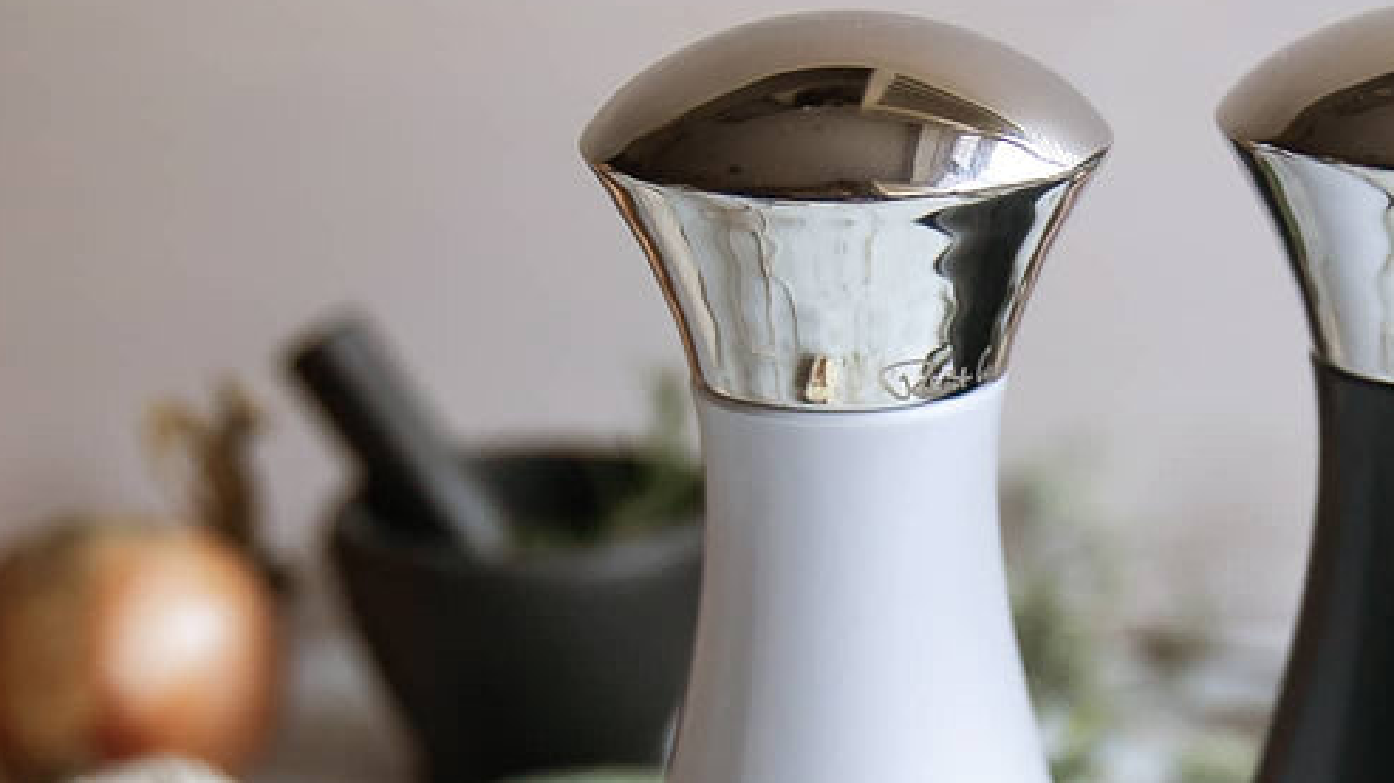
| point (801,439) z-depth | 0.518 m. |
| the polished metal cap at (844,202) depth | 0.497 m. |
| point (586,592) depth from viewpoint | 0.768 m. |
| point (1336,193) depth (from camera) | 0.509 m. |
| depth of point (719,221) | 0.500 m. |
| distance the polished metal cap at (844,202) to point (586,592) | 0.280 m. |
